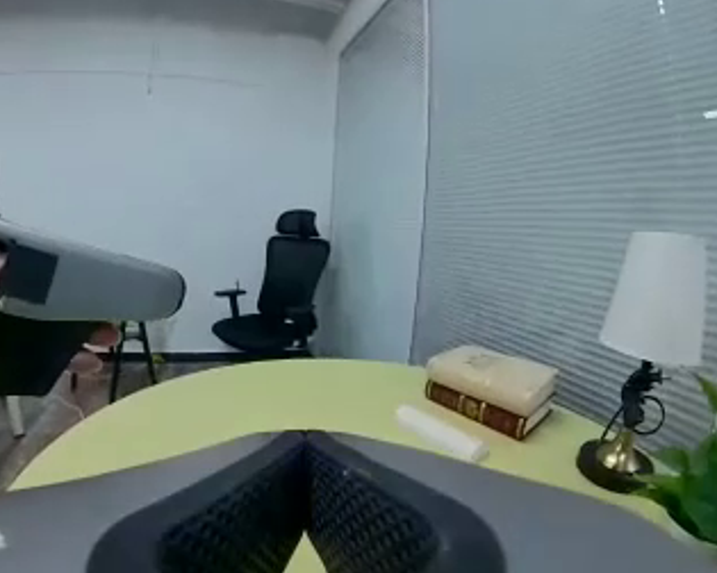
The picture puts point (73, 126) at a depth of one hundred seventy-six centimetres.
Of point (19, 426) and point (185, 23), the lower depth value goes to point (19, 426).
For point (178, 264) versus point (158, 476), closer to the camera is point (158, 476).
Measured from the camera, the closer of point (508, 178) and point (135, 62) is point (508, 178).
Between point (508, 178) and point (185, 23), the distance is two hundred fifty-six centimetres.
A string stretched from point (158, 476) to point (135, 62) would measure two hundred eighty-eight centimetres.
